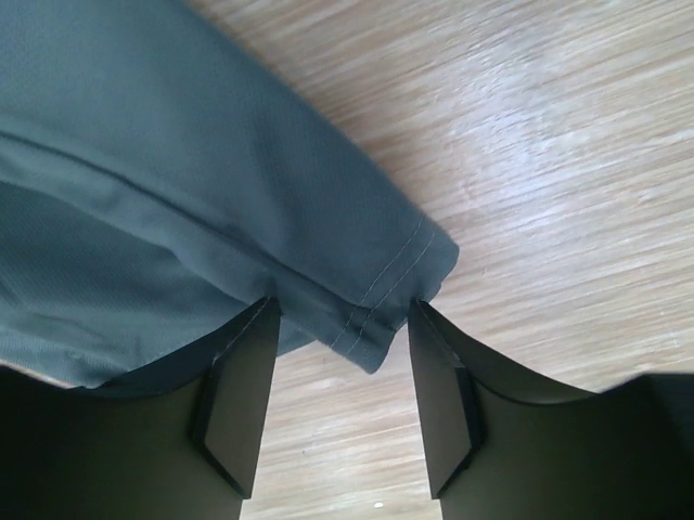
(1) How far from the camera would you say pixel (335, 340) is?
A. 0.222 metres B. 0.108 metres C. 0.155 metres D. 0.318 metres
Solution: C.
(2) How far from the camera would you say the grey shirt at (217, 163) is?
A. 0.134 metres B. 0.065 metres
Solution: A.
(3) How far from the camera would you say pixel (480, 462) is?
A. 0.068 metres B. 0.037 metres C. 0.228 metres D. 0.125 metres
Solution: A.
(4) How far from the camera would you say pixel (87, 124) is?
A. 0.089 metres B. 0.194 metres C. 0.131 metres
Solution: C.
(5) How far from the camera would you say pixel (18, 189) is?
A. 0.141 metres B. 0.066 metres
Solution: A.
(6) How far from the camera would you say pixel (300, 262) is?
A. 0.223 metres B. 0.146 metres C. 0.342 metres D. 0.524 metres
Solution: B.
